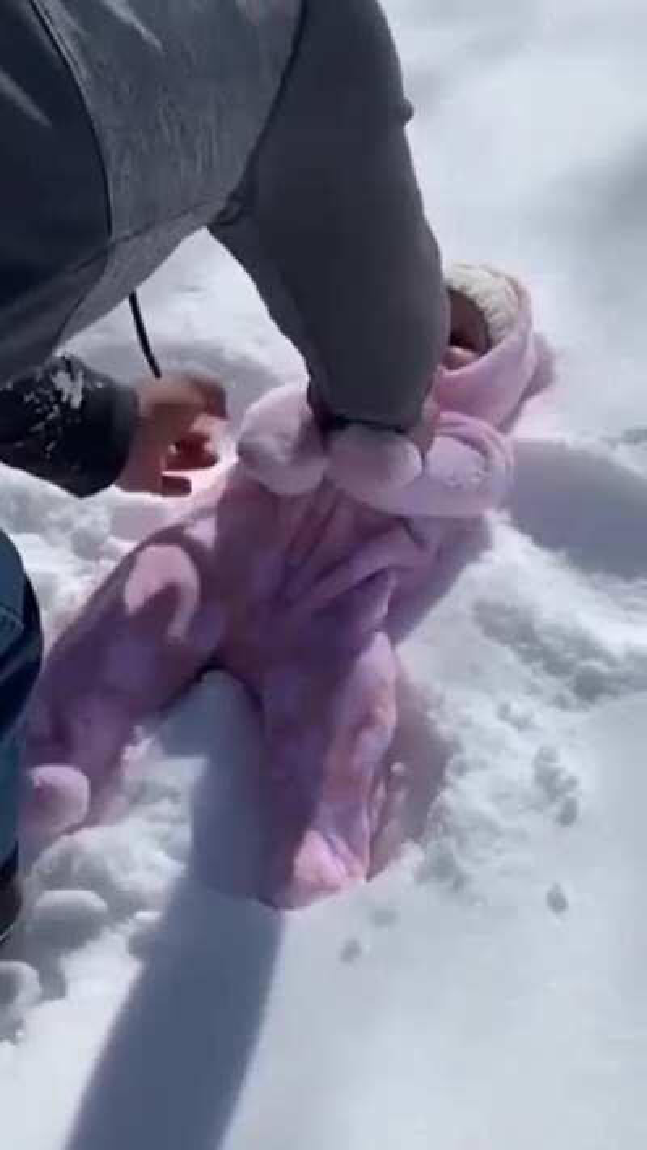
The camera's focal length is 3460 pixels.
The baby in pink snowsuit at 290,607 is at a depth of 335.1 centimeters.
